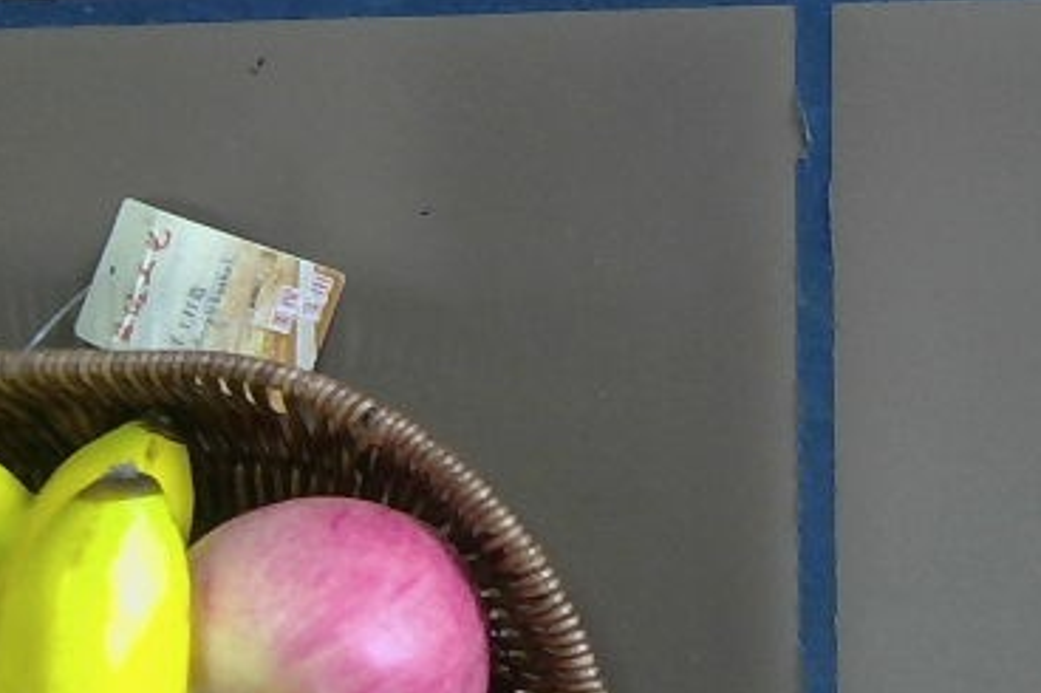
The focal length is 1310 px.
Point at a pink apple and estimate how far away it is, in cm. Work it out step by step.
Pixel: (340, 629)
Edge pixels: (195, 675), (486, 691)
Size in pixels = √((486 − 195)² + (691 − 675)²) = 291 px
True size ≈ 6.6 cm
Depth = focal length × true size / size in pixels = 1310 × 6.6 / 291 = 29.7 cm
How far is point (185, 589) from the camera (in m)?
0.282
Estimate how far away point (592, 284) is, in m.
0.361
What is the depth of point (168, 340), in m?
0.371
